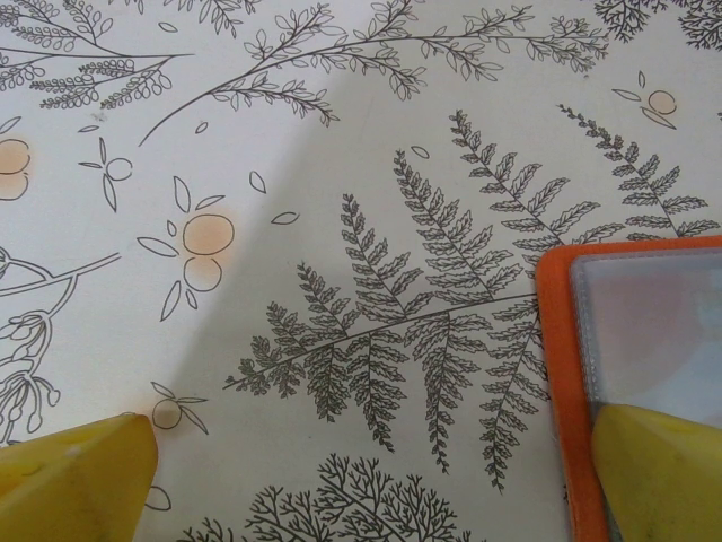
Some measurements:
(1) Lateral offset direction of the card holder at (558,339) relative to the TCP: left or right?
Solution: Confirmed: right.
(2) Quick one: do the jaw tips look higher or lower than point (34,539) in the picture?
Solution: The jaw tips are higher in the picture.
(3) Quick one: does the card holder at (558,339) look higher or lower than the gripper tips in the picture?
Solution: In the picture, the card holder at (558,339) appears higher than the gripper tips.
